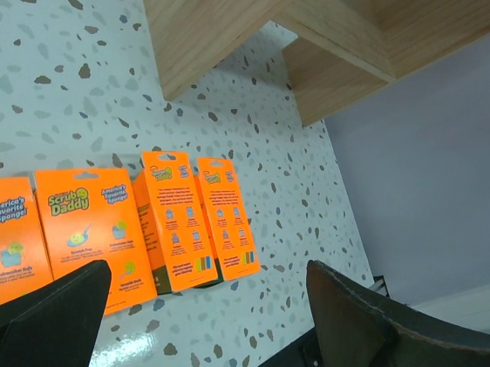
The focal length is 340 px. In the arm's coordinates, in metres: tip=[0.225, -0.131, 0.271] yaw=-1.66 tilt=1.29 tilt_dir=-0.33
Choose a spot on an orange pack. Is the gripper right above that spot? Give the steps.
Orange pack: pixel (89, 214)
Spot straight below the gripper: (40, 304)
Gap right in the image ≈ 0.021 m
Gap up in the image ≈ 0.088 m
Image right, in the arm's axes = (cos(yaw), sin(yaw)) = (cos(-1.66), sin(-1.66)) = (-0.089, -0.996)
Image up, in the arm's axes = (-sin(yaw), cos(yaw)) = (0.996, -0.089)
Move = gap right * image right + gap up * image up = 0.021 * (-0.089, -0.996) + 0.088 * (0.996, -0.089) = (0.086, -0.029) m
Goal = tip + move = (0.225, -0.131) + (0.086, -0.029) = (0.311, -0.160) m
Length of the move = sqrt(0.086^2 + (-0.029)^2) = 0.091 m
Lined up (within 0.02 m)? 0.091 >= 0.02, so no
